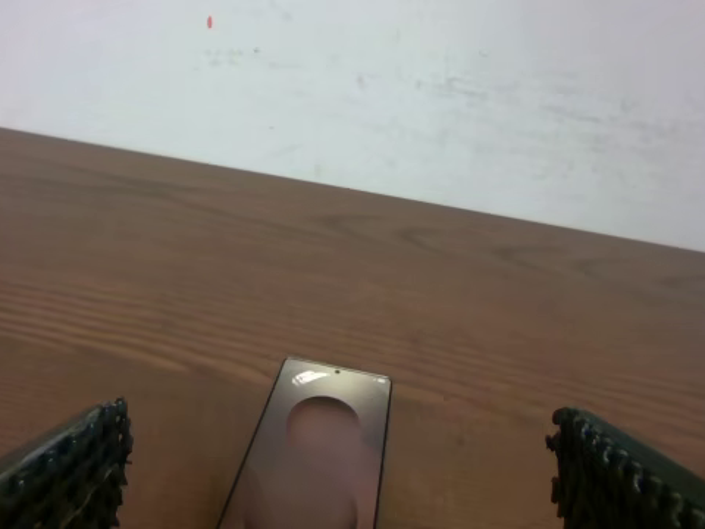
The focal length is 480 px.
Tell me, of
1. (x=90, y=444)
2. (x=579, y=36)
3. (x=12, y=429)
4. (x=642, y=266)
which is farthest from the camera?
(x=642, y=266)

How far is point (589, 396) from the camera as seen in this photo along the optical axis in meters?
0.361

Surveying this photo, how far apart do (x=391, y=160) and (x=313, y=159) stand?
0.323 feet

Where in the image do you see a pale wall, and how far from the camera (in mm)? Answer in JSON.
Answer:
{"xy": [467, 103], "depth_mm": 567}

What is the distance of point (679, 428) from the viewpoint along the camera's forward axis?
1.139 feet

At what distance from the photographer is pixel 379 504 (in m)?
0.261

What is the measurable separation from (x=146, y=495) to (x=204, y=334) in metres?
0.127

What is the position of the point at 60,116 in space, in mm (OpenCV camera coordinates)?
(-364, -184, 591)

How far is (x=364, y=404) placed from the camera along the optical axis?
319 millimetres

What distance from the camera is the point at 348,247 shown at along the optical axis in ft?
1.613

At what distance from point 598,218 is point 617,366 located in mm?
302

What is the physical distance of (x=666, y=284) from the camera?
539 millimetres

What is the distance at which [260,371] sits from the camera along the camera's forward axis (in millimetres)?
329

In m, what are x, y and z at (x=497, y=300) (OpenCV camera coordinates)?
(0.137, 0.034, 0.453)

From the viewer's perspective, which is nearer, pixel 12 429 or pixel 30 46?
pixel 12 429

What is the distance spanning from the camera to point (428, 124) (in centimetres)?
58.0

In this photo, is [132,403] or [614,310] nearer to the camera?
[132,403]

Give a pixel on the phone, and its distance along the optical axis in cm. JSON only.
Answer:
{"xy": [322, 456], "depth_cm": 28.1}

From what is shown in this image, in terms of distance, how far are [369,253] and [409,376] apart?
6.63 inches
